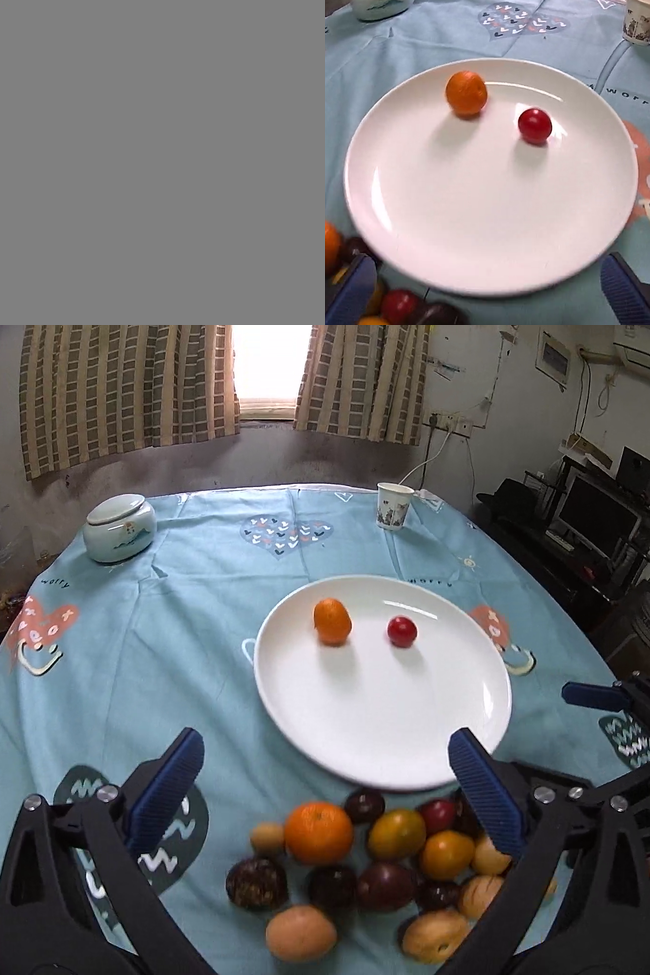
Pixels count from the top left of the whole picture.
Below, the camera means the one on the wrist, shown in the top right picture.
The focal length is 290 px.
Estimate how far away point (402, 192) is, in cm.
24.5
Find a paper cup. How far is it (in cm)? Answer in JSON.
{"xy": [642, 18], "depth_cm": 37.9}
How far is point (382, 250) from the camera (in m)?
0.186
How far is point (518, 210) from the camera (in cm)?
23.4
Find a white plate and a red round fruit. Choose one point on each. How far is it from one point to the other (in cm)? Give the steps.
White plate: pixel (494, 208), depth ~ 23.6 cm
Red round fruit: pixel (534, 125), depth ~ 25.9 cm
Offset in the image plane ~ 8.1 cm
Depth offset = 25.9 - 23.6 = 2.3 cm
Total distance = sqrt(offset in the image plane**2 + depth offset**2) = sqrt(8.1**2 + 2.3**2) = 8.4 cm
